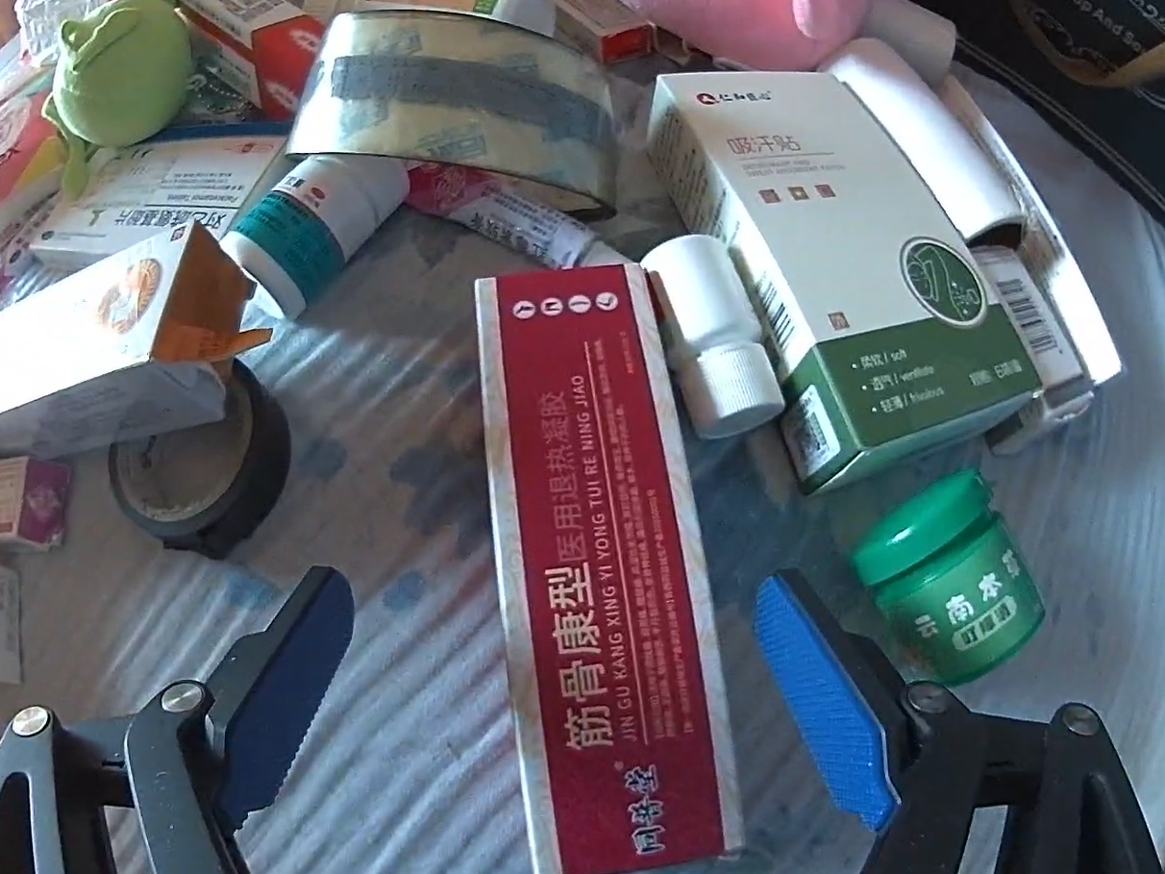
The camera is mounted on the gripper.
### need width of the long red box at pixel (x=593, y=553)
43 mm

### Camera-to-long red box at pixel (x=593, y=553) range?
121 mm

